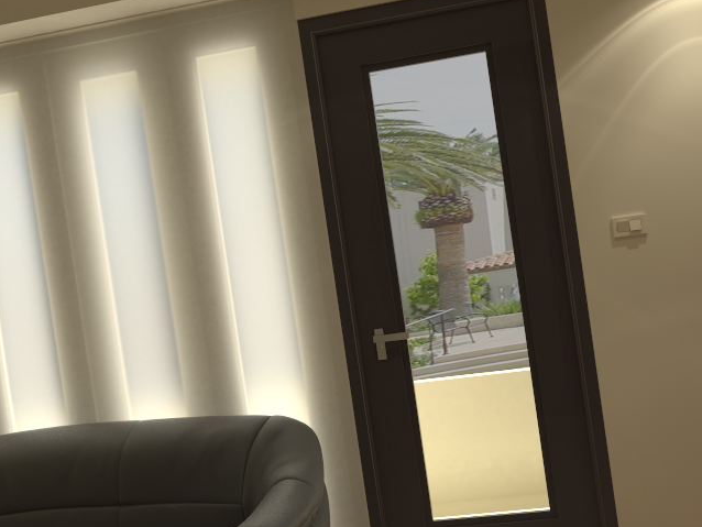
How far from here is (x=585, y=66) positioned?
12.6ft

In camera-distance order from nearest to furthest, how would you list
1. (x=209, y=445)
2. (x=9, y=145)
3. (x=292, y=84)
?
(x=209, y=445) → (x=292, y=84) → (x=9, y=145)

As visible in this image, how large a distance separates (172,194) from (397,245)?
994 mm

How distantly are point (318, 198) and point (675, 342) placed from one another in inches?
60.9

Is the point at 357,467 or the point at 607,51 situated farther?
the point at 357,467

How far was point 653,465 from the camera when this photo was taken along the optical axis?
12.6 ft

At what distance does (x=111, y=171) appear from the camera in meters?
4.25

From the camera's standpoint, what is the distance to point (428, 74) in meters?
4.03

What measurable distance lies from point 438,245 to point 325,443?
0.96m

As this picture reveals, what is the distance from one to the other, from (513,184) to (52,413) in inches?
88.7

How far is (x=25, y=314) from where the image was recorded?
4359 mm

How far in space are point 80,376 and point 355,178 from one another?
1501 millimetres

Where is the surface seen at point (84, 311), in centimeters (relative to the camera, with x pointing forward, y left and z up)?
(430, 117, -21)

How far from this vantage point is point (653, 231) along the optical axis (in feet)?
12.5

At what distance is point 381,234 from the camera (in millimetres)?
4062

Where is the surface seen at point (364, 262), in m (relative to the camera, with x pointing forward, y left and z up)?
(4.08, -0.06, 0.00)

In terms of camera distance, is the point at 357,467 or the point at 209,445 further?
the point at 357,467

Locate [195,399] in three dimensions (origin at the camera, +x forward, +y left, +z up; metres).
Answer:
(4.21, 0.67, -0.59)

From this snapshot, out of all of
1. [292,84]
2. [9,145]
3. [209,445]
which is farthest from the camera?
[9,145]

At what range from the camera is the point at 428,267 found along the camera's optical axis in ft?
13.3

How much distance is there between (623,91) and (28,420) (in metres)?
2.92

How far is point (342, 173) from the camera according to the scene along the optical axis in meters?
4.09
